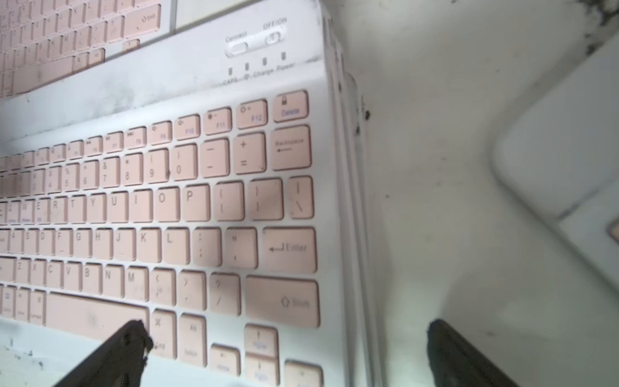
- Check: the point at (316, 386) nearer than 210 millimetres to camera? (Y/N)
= Y
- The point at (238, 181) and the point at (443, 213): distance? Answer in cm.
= 7.9
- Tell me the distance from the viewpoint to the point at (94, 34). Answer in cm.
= 17.7
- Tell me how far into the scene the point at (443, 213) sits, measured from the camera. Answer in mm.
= 112
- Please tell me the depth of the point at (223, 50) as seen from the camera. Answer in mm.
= 120
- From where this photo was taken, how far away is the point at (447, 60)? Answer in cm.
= 11.1
